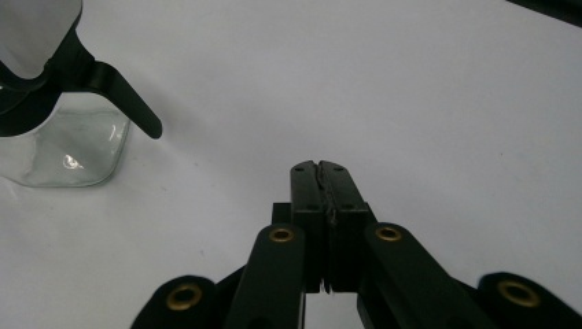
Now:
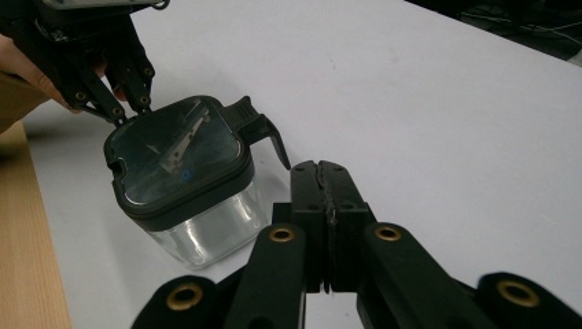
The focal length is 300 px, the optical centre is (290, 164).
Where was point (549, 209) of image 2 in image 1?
[398, 114]
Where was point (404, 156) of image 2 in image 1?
[265, 83]
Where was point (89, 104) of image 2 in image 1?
moved
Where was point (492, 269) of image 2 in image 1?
hidden
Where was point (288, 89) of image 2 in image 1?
[143, 27]
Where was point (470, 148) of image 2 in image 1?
[331, 66]
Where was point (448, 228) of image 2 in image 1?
[305, 148]
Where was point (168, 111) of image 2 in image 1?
moved
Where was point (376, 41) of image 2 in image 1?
out of view
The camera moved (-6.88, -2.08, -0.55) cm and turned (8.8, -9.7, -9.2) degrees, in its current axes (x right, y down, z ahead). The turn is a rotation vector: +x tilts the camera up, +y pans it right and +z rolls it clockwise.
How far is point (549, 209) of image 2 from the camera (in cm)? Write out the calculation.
Same point in image 1: (398, 114)
Lens distortion: small
Without the rotation = (398, 114) rotated by (-8.8, 9.7, 9.2) degrees = (462, 182)
Parallax in x = 462 - 549 = -87 px
Pixels from centre = 462 - 290 = 172 px
Depth = (focal length * move right - pixels from centre * move ahead) / parallax = (300 * (-6.88) - 172 * (-0.55)) / (-87) = (-2064 - (-94.6)) / (-87) = -1969.4 / (-87) = 22.6 cm
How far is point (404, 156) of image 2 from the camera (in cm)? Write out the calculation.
Same point in image 1: (265, 83)
Lens distortion: small
Without the rotation = (265, 83) rotated by (-8.8, 9.7, 9.2) degrees = (325, 132)
Parallax in x = 325 - 404 = -79 px
Pixels from centre = 325 - 290 = 35 px
Depth = (focal length * move right - pixels from centre * move ahead) / parallax = (300 * (-6.88) - 35 * (-0.55)) / (-79) = (-2064 - (-19.25)) / (-79) = -2044.75 / (-79) = 25.9 cm
